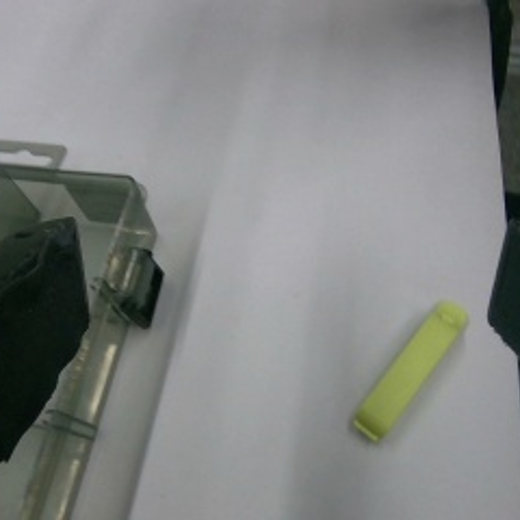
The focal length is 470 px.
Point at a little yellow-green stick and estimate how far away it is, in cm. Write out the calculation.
Location: (410, 369)
Edges: (364, 432), (456, 306)
Size in the image = √((456 - 364)² + (432 - 306)²) = 156 px
True size ≈ 6.4 cm
Distance = focal length × true size / size in the image = 470 × 6.4 / 156 = 19.3 cm
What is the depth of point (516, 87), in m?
1.172
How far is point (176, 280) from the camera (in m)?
0.219
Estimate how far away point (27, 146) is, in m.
0.217
